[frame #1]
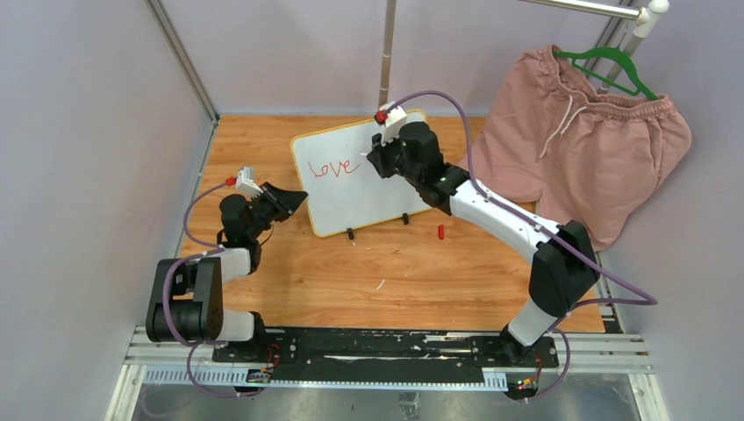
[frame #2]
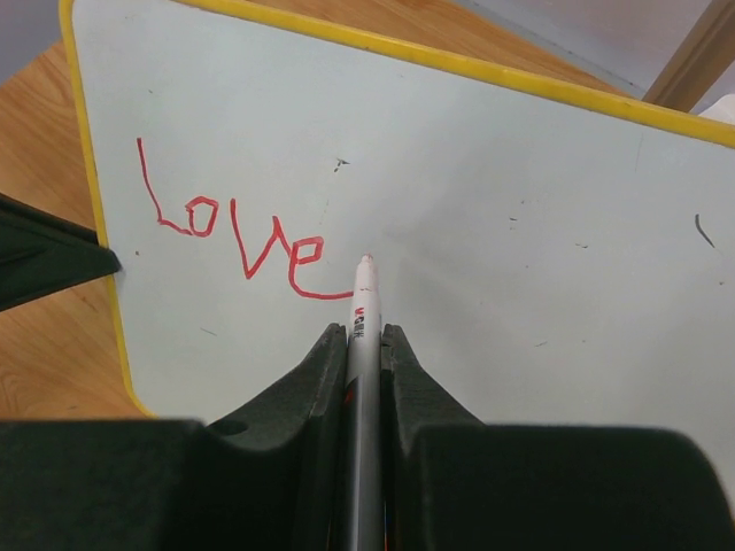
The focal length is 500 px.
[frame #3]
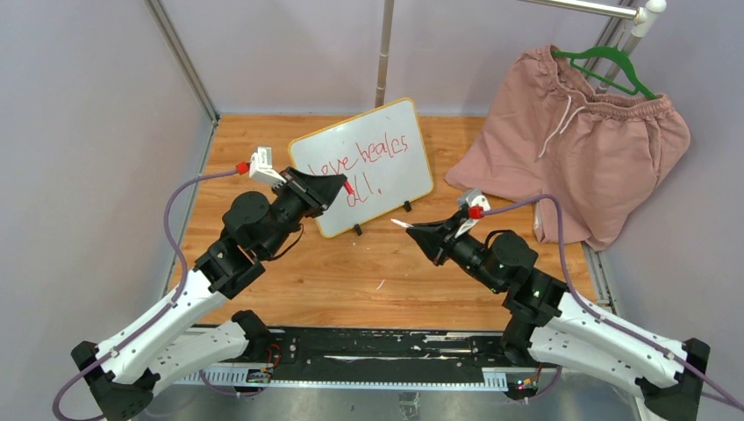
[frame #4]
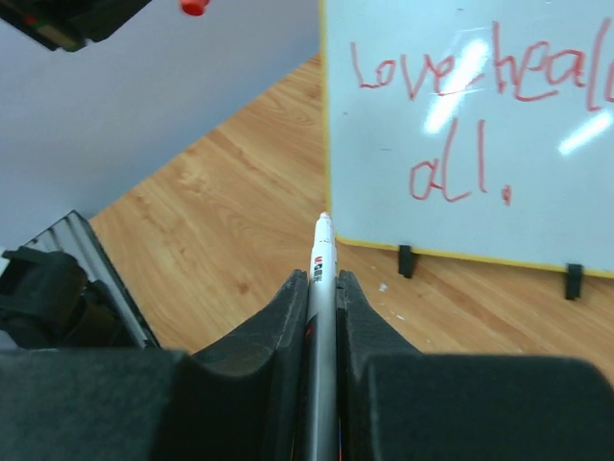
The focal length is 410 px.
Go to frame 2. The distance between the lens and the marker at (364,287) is 16.5 centimetres.
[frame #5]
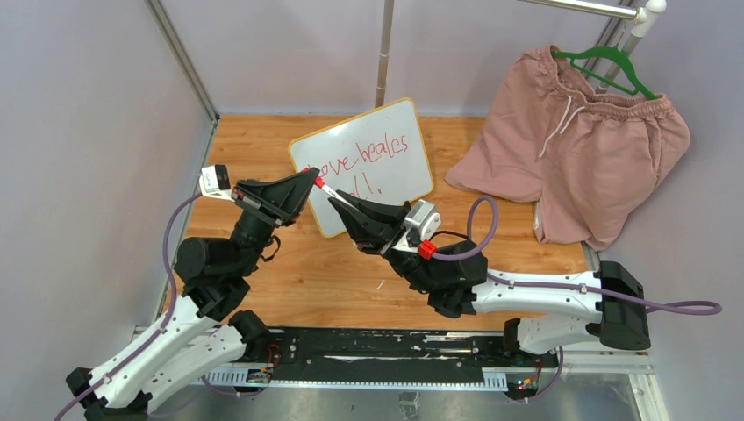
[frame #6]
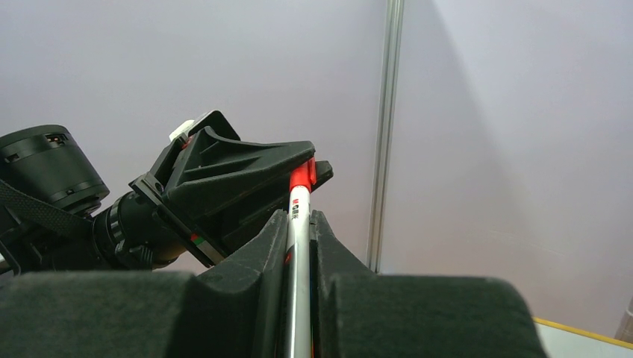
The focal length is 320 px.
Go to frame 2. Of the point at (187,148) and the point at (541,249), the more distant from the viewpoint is the point at (187,148).
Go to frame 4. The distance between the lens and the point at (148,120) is 74.0 centimetres.
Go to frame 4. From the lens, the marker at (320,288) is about 12.9 centimetres away.
